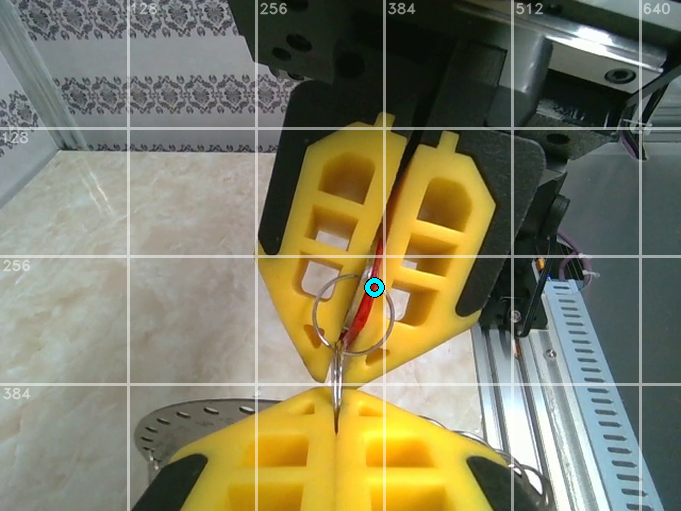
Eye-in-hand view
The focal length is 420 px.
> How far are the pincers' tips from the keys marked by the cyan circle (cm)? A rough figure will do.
3 cm
